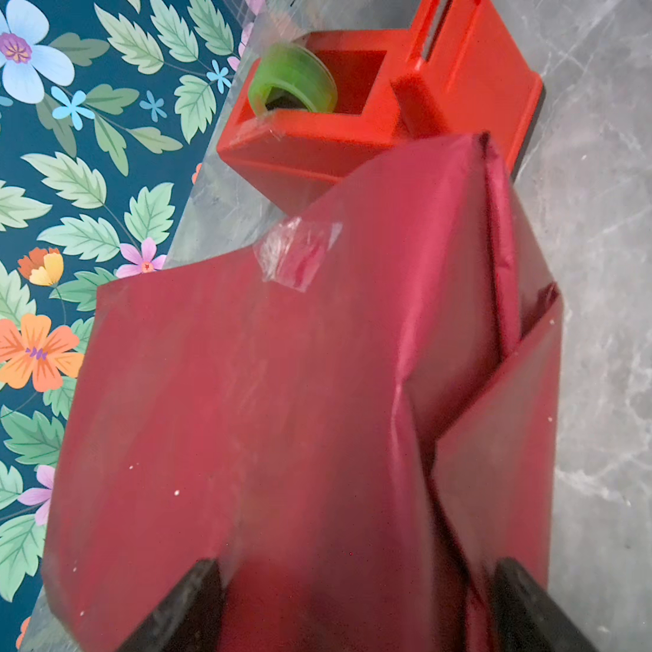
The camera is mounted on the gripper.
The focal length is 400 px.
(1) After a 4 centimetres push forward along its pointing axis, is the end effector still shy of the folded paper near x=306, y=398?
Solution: no
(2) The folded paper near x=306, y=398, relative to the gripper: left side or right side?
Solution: left
